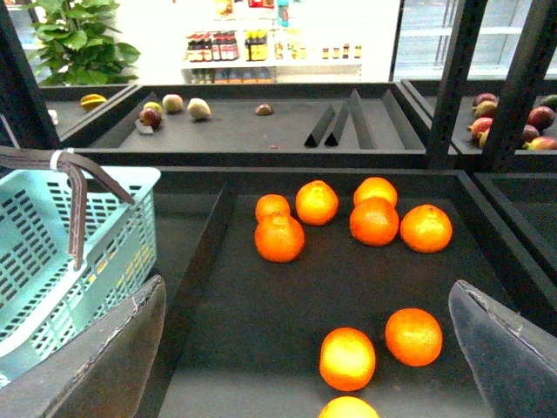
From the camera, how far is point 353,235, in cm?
73.9 cm
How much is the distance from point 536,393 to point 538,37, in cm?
82.4 cm
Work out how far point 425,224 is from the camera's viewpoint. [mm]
670 mm
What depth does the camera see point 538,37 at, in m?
0.657 m
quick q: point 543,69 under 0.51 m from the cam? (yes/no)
no
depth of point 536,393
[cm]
7.1 cm
